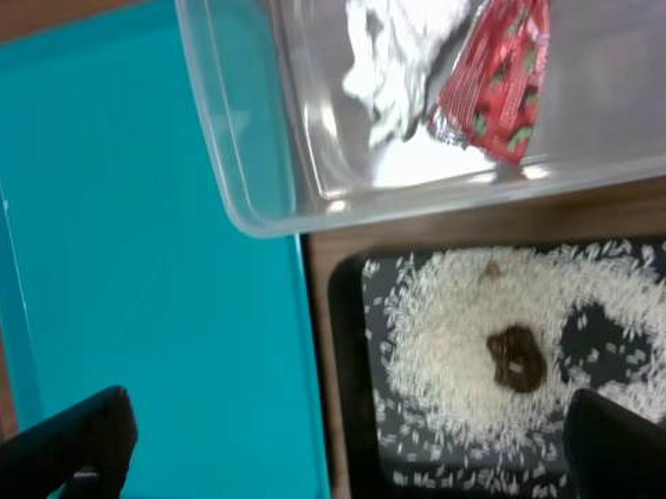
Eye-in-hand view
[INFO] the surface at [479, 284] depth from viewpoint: 27.9cm
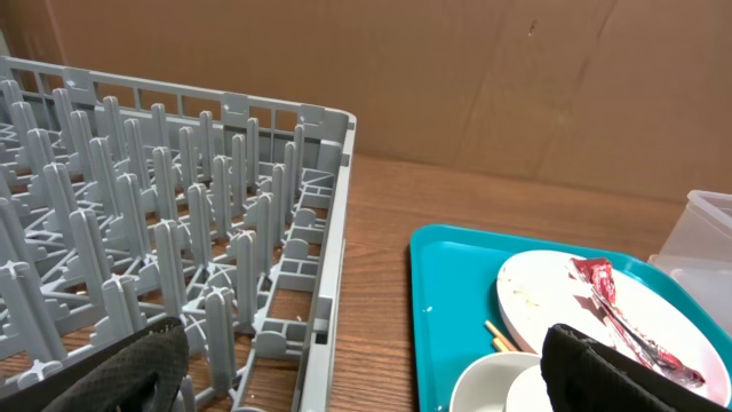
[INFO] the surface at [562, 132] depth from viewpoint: 58.9cm
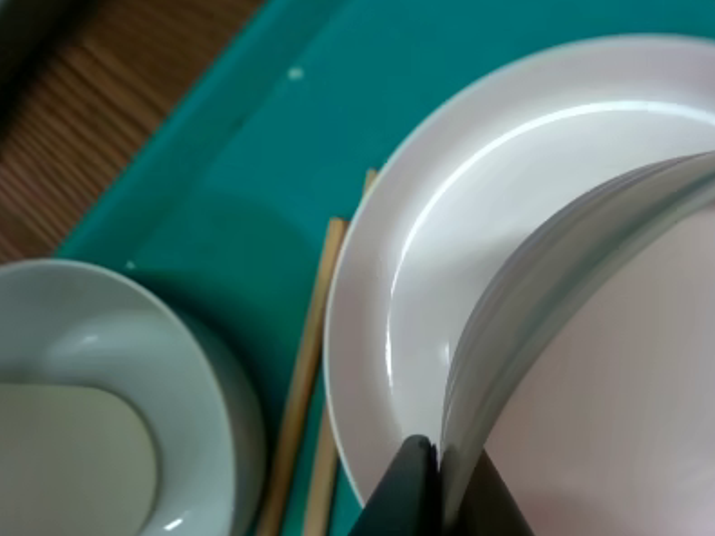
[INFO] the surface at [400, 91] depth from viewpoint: 20.8cm
